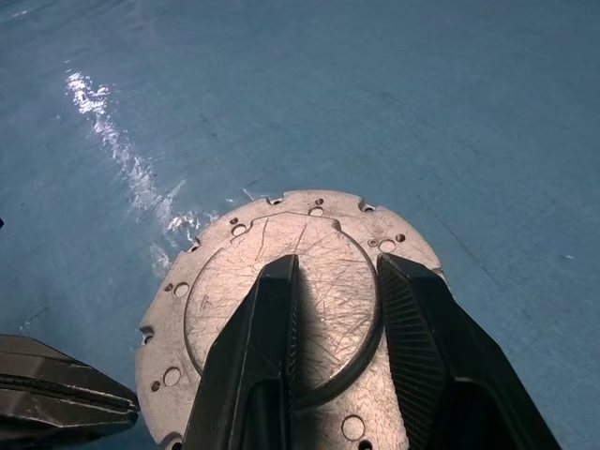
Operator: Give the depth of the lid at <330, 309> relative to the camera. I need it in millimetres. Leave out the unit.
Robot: 96
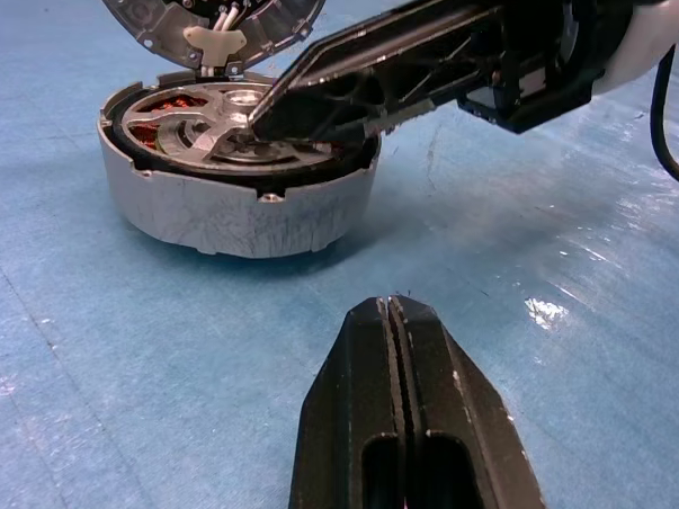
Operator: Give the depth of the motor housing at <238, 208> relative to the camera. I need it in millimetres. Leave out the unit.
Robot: 127
